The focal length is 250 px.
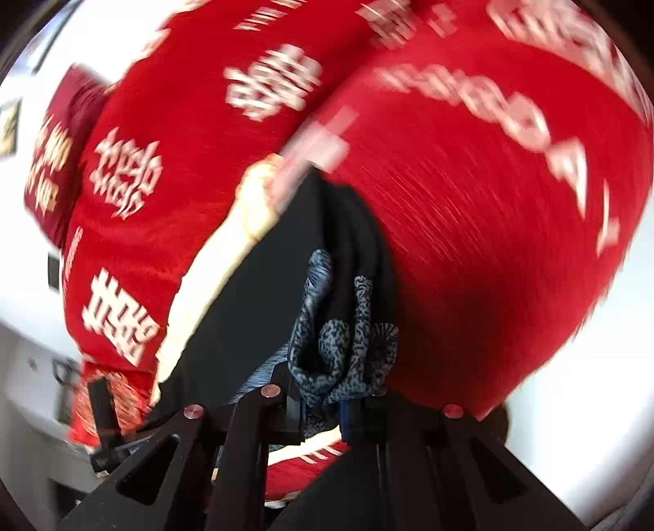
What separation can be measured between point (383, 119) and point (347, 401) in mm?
231

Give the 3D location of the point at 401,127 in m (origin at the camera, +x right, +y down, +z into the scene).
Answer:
(0.067, -0.127, 0.175)

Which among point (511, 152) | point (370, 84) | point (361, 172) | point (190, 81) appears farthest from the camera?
point (190, 81)

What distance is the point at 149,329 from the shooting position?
2.301 ft

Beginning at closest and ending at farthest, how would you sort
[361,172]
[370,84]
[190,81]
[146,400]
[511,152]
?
[511,152] < [361,172] < [370,84] < [190,81] < [146,400]

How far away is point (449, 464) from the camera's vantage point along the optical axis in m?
0.049

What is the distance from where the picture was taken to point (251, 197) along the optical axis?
1.416 feet

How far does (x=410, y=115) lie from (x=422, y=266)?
0.138 m

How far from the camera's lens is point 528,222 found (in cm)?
10.2

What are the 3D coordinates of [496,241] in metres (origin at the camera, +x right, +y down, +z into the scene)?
(0.096, -0.021, 0.113)

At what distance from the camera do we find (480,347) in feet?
0.357

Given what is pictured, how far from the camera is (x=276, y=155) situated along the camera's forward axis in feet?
1.437

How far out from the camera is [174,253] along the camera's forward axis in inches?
22.96

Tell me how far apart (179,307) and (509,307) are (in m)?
0.715

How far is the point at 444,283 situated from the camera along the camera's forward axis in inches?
5.07

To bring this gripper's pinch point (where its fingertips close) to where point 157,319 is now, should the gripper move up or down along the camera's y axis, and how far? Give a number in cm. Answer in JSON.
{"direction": "down", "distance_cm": 9.2}

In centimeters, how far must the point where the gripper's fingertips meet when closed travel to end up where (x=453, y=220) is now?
10.5

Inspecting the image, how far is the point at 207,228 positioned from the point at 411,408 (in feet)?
1.891

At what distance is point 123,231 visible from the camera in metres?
0.561

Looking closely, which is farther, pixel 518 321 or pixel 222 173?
pixel 222 173

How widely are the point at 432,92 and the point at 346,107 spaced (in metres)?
0.161

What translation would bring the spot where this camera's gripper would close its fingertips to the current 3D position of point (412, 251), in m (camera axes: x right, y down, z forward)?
(0.054, -0.053, 0.016)

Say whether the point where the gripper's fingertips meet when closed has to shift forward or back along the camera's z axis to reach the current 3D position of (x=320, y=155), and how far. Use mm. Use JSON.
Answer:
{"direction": "forward", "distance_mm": 135}

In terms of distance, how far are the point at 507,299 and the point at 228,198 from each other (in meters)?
0.518

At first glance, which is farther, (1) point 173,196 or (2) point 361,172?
(1) point 173,196

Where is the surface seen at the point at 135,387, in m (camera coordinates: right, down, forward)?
(-0.751, 0.438, 0.747)
